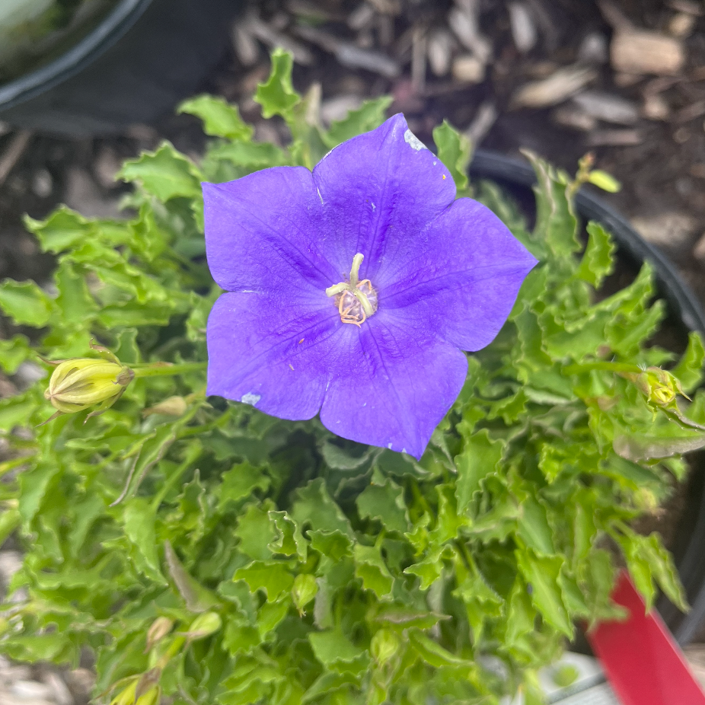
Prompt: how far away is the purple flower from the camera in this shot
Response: about 16cm

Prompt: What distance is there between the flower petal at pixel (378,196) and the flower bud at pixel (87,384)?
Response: about 5cm

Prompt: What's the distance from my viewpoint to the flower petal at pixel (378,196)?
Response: about 15cm

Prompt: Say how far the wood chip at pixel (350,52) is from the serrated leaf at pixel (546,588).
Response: about 18cm

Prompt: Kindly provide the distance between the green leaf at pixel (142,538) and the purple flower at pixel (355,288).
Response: about 6cm

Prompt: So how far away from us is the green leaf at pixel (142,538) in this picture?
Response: about 17cm

